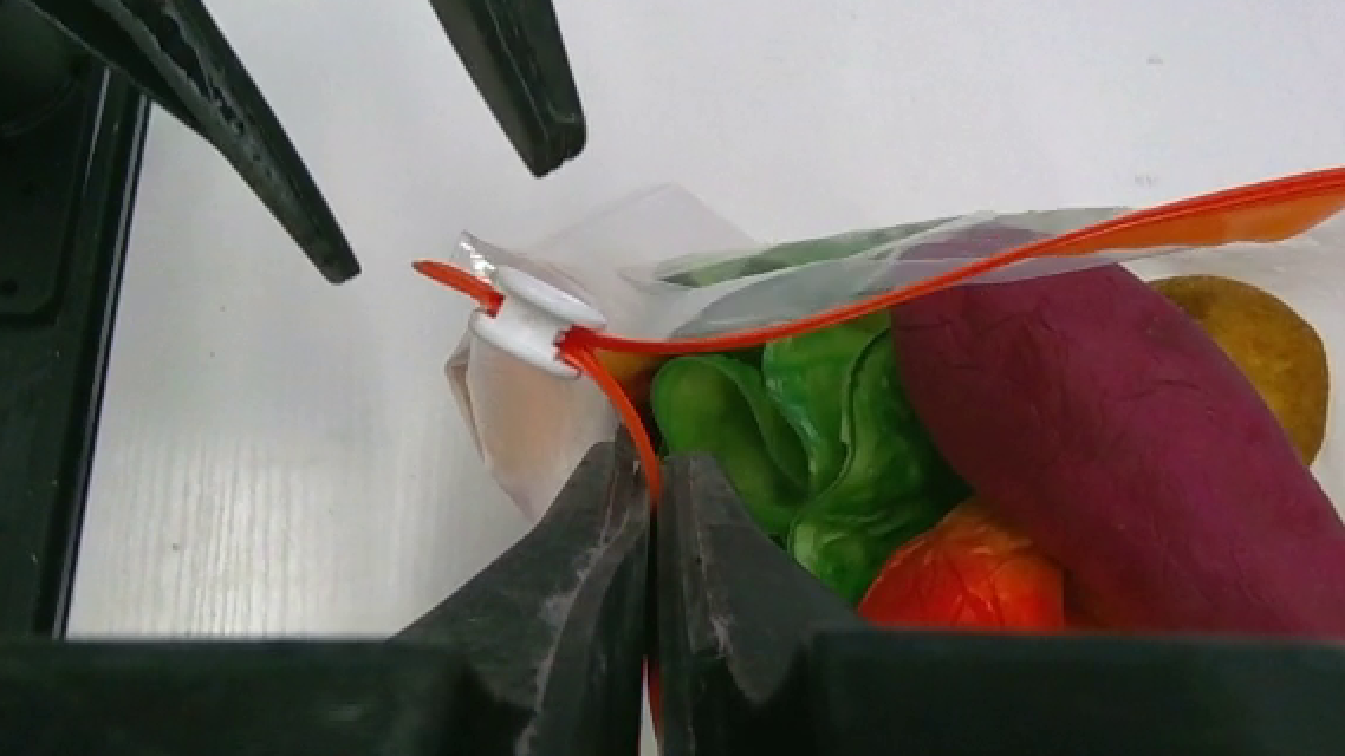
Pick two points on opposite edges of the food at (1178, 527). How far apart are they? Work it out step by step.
Actual size: about 4.2 cm
Edges: (1087, 608), (1284, 435)
Apparent size = sqrt((1284 - 1087)^2 + (608 - 435)^2) = 262 px
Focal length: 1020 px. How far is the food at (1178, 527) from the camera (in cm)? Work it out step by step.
Depth = focal length * actual size / apparent size = 1020 * 4.2 / 262 = 16.4 cm
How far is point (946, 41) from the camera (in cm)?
48.2
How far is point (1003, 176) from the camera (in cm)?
45.5
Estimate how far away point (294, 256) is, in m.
0.389
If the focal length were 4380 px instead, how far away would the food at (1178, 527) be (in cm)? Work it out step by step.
Depth = focal length * actual size / apparent size = 4380 * 4.2 / 262 = 70.2 cm
